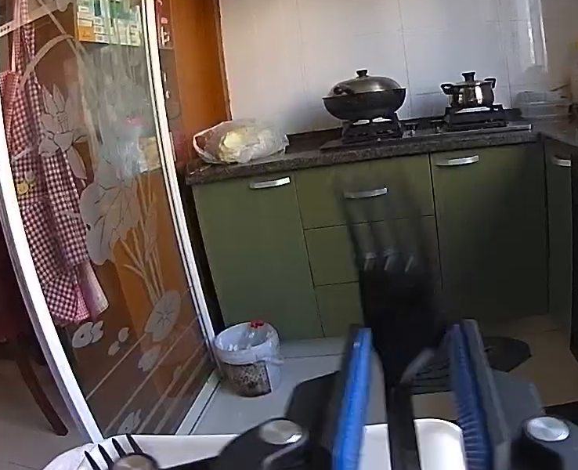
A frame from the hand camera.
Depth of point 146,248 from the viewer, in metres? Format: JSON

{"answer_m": 1.56}

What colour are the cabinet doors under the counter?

The cabinet doors are olive green.

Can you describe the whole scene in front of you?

I see a kitchen with green cabinets, a dark countertop and a stove holding a lidded wok and a metal pot. A glass door with etched flowers stands on the left, near a checked garment and a small bin on the floor. In the foreground, a dark, blurry fork is between my gripper's fingers, above something white.

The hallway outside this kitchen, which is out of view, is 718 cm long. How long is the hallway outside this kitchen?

The hallway is 718 cm long.

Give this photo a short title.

Gripper with a Fork in a Green Kitchen

